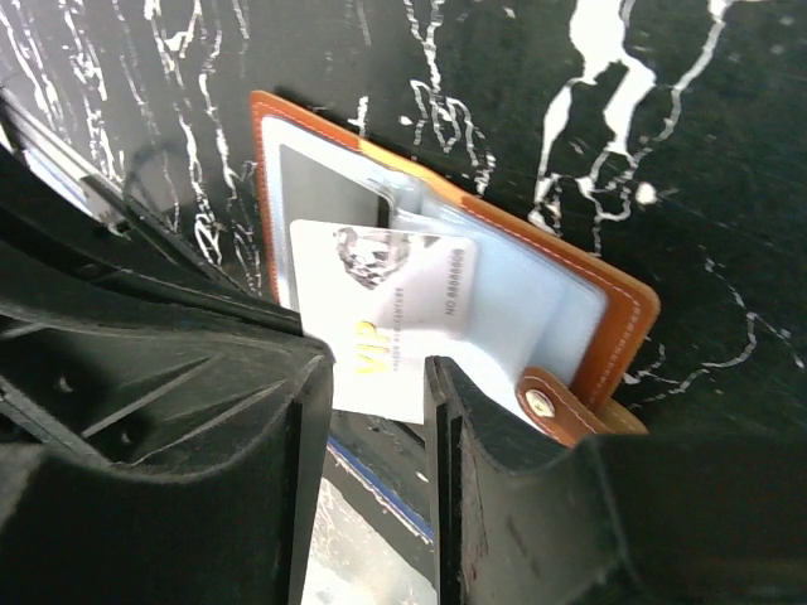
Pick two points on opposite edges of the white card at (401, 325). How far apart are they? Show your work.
Actual size ~ 5.4 cm
Edges: (300, 314), (463, 333)
Apparent size = sqrt((463 - 300)**2 + (333 - 314)**2) = 164 px
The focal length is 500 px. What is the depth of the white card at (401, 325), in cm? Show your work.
Depth = focal length * actual size / apparent size = 500 * 5.4 / 164 = 16.5 cm
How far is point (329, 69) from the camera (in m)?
0.159
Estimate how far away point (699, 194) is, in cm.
10.1
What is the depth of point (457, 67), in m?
0.127
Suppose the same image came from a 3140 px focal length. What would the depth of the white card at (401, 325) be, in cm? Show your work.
Depth = focal length * actual size / apparent size = 3140 * 5.4 / 164 = 103.4 cm
